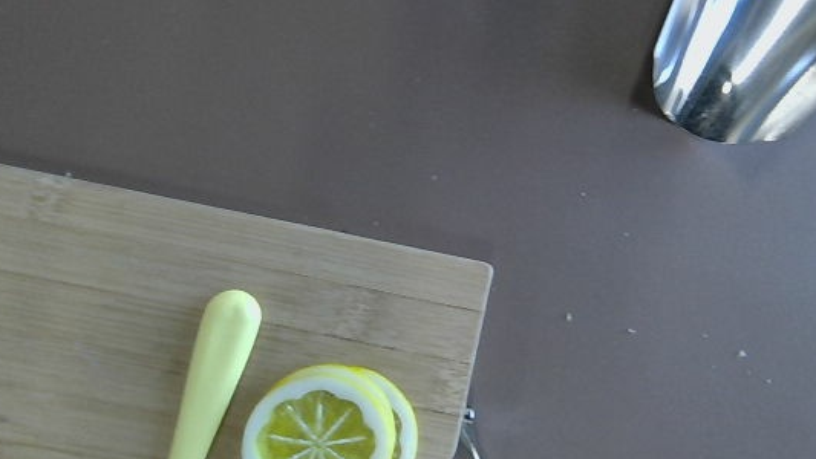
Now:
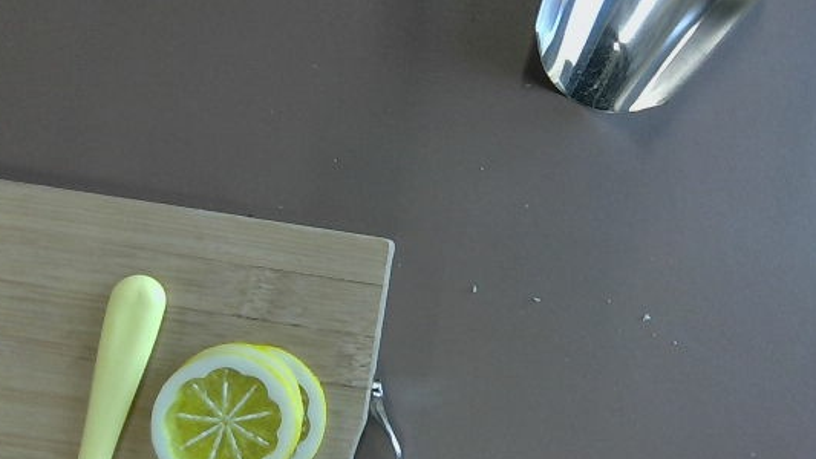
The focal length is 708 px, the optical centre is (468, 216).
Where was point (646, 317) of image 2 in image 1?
[741, 353]
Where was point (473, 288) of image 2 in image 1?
[568, 316]
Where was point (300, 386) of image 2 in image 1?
[394, 411]
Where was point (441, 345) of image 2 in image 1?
[532, 373]
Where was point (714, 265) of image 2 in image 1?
[813, 306]
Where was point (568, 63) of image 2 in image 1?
[682, 92]
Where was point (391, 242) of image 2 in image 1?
[489, 266]
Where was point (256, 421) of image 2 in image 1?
[349, 446]
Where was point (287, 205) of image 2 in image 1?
[382, 222]
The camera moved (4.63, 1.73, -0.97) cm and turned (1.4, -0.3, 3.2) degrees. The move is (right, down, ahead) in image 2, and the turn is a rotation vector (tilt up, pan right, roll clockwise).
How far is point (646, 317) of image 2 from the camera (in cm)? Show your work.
In image 1: (741, 353)
Lens distortion: small
Corrected for the turn = (741, 353) rotated by (-1.4, 0.3, -3.2) degrees = (754, 356)
Parallax in x = 754 − 646 = 108 px
Pixels from centre = 754 − 468 = 286 px
Depth = (focal length × move right − pixels from centre × move ahead) / parallax = (708 × 4.63 − 286 × (-0.97)) / 108 = (3278.04 − (-277.42)) / 108 = 3555.46 / 108 = 32.9 cm
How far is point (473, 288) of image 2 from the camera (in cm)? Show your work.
In image 1: (568, 316)
Lens distortion: small
Corrected for the turn = (568, 316) rotated by (-1.4, 0.3, -3.2) degrees = (578, 328)
Parallax in x = 578 − 473 = 105 px
Pixels from centre = 578 − 468 = 110 px
Depth = (focal length × move right − pixels from centre × move ahead) / parallax = (708 × 4.63 − 110 × (-0.97)) / 105 = (3278.04 − (-106.7)) / 105 = 3384.74 / 105 = 32.2 cm
